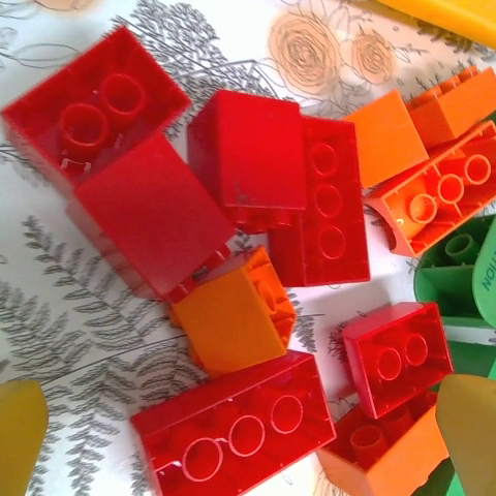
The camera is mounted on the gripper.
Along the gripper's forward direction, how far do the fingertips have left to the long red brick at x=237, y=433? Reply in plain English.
22 millimeters.
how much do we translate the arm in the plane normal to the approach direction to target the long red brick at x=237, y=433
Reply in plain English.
That's 1 millimeter left and 39 millimeters down.
